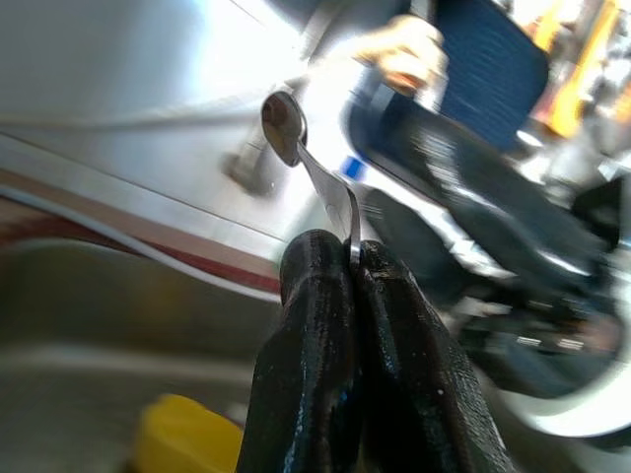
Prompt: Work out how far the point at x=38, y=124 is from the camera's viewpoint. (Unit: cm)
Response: 39.9

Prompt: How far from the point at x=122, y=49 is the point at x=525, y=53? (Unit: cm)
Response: 51.6

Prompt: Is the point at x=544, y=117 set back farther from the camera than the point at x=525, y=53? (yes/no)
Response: yes

